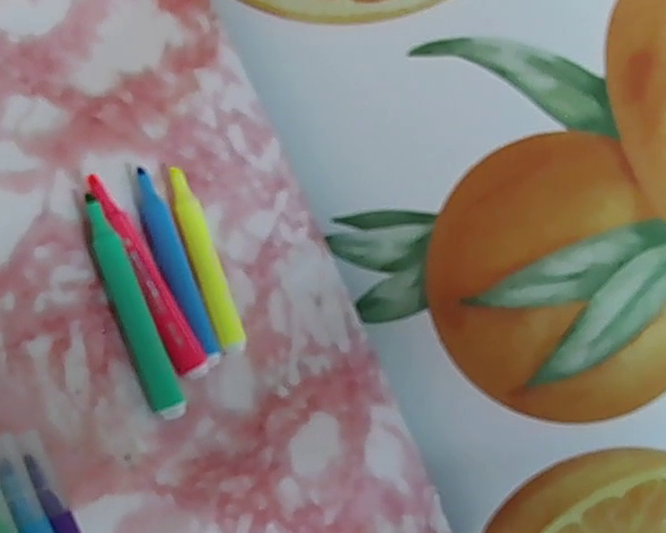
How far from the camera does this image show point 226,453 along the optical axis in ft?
1.354

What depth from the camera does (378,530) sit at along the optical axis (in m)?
0.554

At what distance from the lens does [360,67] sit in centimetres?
66.3

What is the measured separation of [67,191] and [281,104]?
344mm

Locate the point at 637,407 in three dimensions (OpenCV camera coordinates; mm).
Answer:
(282, 122, 657)

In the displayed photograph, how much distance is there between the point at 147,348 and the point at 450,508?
1.514 feet

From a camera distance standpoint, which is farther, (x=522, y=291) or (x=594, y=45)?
(x=522, y=291)

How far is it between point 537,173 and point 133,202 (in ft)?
1.188

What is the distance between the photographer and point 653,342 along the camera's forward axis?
642 millimetres

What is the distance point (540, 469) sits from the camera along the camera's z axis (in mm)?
695

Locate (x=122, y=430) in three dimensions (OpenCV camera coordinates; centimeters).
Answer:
(-9.8, 7.5, 34.4)

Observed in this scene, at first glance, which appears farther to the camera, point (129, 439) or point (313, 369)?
point (313, 369)

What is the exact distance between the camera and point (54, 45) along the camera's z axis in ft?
1.344

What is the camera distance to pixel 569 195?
0.637 meters

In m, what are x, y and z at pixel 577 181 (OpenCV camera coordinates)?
(0.209, -0.077, 0.633)

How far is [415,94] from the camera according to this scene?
655 millimetres

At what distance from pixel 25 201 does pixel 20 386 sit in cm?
9.4

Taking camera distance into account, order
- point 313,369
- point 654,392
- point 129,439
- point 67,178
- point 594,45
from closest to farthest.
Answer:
point 129,439, point 67,178, point 313,369, point 594,45, point 654,392

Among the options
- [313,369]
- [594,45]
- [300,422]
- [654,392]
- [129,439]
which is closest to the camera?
[129,439]

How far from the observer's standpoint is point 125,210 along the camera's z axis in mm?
414

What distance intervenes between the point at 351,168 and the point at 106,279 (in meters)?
0.351

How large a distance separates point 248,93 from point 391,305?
0.230m

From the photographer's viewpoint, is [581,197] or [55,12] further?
[581,197]
